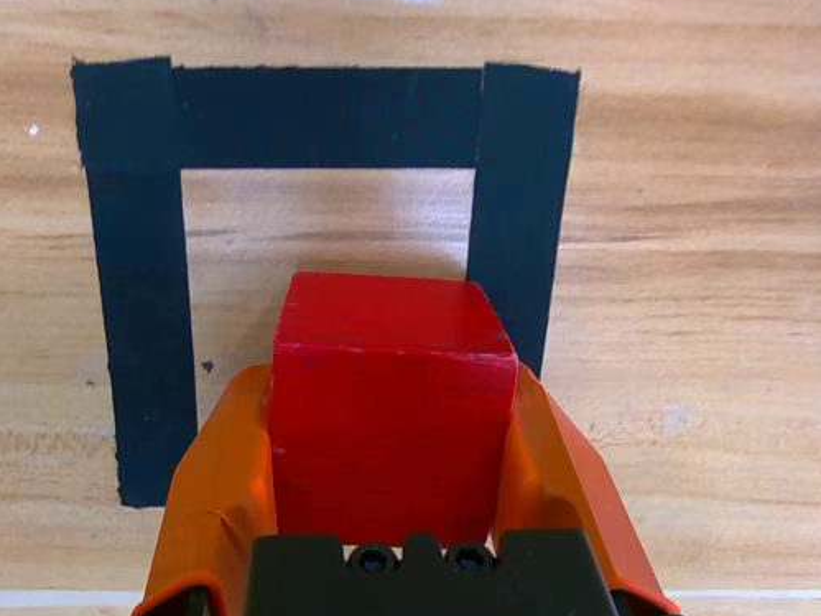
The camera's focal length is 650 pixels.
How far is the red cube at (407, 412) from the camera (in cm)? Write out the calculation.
True size ~ 4.0 cm
Opposite edges: (270, 403), (509, 420)
Size in the image = sqrt((509 - 270)**2 + (420 - 403)**2) = 240 px
Depth = focal length * true size / size in the image = 650 * 4.0 / 240 = 10.8 cm
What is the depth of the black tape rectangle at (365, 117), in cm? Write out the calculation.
True size ~ 6.1 cm
Opposite edges: (180, 117), (477, 117)
Size in the image = 477 - 180 = 297 px
Depth = focal length * true size / size in the image = 650 * 6.1 / 297 = 13.4 cm
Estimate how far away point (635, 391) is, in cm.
15.6
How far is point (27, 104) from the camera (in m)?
0.131
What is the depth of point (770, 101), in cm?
13.3
